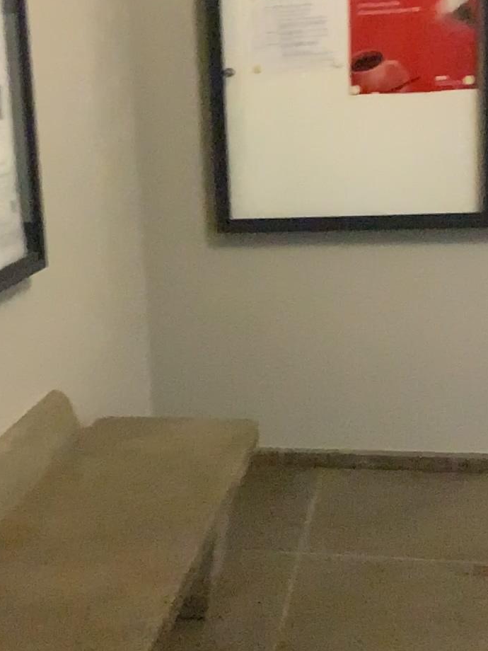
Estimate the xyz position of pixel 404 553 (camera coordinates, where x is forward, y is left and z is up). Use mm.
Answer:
(3407, -471, -672)

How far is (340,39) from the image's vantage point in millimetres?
3765

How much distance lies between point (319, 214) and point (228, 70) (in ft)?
1.93

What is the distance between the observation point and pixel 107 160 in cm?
367

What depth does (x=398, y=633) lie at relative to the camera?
297 centimetres

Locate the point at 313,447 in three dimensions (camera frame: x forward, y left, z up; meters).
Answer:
(4.14, -0.25, -0.44)

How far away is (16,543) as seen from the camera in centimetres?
250

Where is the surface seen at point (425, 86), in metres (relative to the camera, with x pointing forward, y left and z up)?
(3.76, -0.61, 0.80)

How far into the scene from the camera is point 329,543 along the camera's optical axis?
3493 mm

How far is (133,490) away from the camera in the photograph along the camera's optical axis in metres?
2.78

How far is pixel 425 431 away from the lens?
405cm

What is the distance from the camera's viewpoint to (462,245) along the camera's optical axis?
12.7 feet

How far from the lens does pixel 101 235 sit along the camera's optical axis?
3.60m
